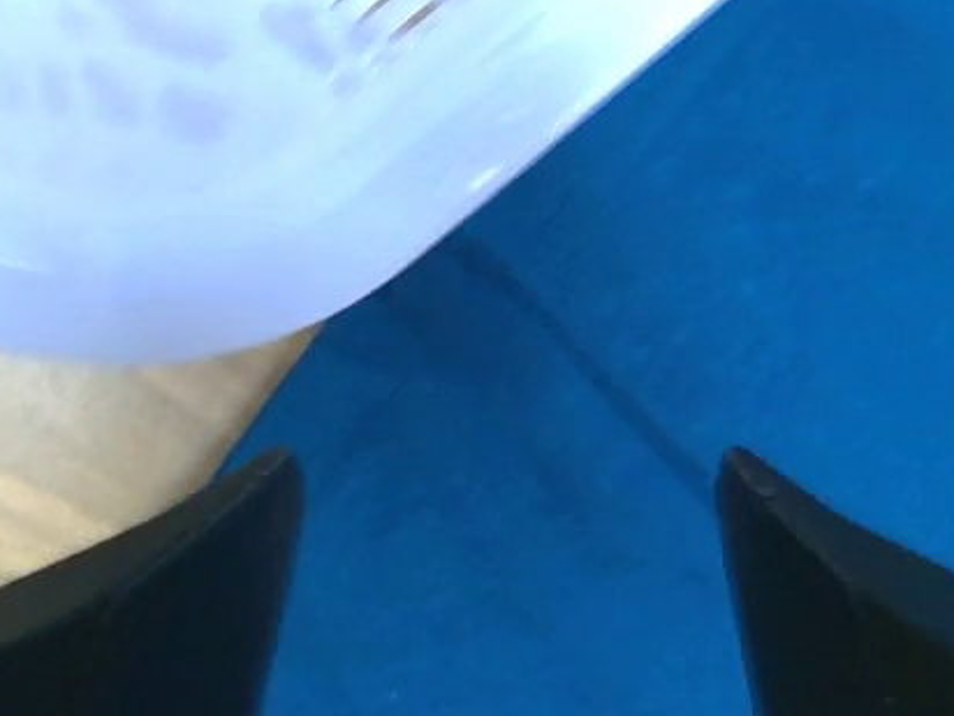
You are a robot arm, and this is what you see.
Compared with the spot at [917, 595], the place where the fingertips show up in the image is higher.
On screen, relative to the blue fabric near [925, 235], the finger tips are lower.
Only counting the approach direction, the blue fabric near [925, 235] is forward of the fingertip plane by 85mm.
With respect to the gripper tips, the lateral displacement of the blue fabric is 101mm to the right.
